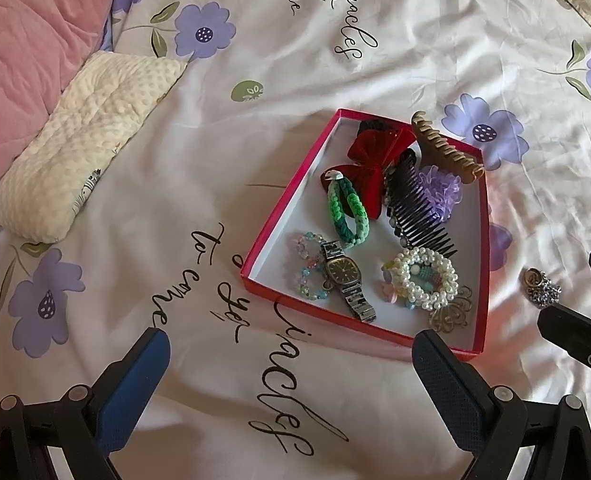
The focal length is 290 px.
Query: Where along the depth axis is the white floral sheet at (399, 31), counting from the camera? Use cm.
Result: around 39.7cm
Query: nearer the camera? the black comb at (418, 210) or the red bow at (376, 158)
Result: the black comb
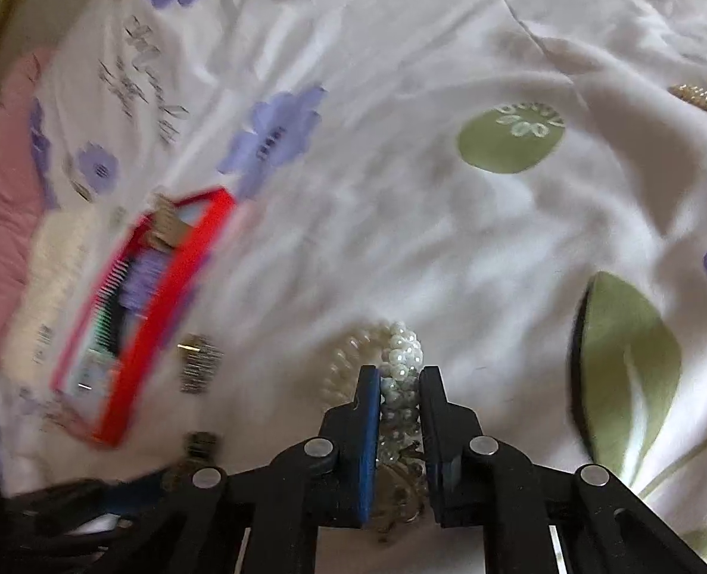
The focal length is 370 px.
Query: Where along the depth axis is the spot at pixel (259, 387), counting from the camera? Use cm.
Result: around 19.2cm
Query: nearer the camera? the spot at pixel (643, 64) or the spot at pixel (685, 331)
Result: the spot at pixel (685, 331)
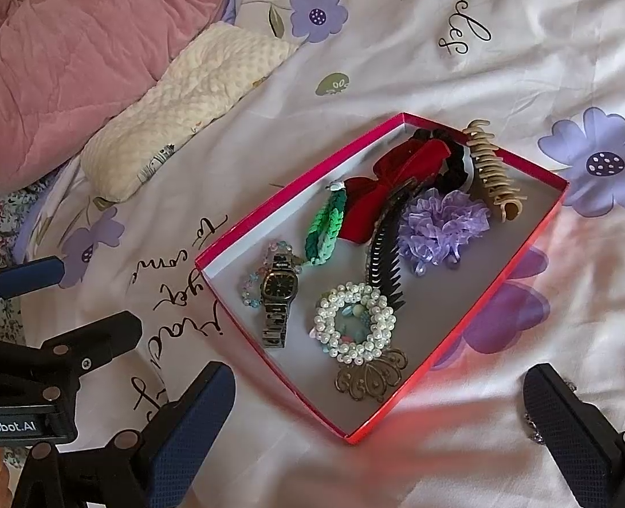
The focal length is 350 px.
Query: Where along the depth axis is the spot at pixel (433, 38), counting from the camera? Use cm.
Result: around 42.6cm
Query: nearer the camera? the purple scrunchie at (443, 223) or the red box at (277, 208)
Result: the purple scrunchie
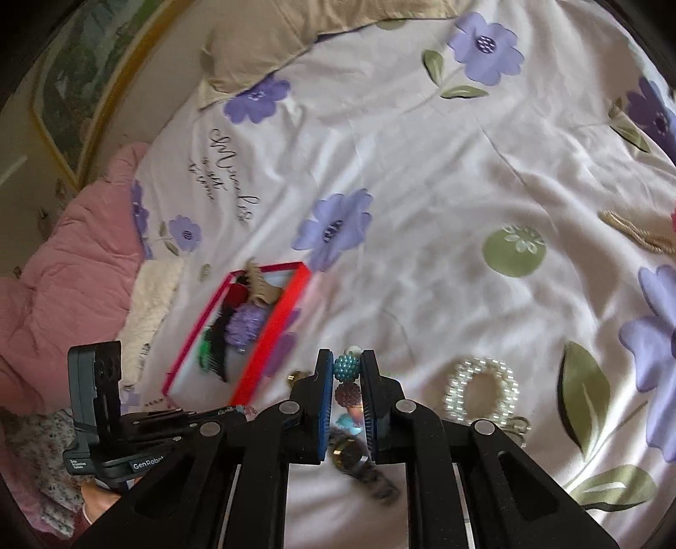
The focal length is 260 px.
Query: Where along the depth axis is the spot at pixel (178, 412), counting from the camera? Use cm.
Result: around 19.9cm
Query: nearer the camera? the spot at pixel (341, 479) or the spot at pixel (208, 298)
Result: the spot at pixel (341, 479)
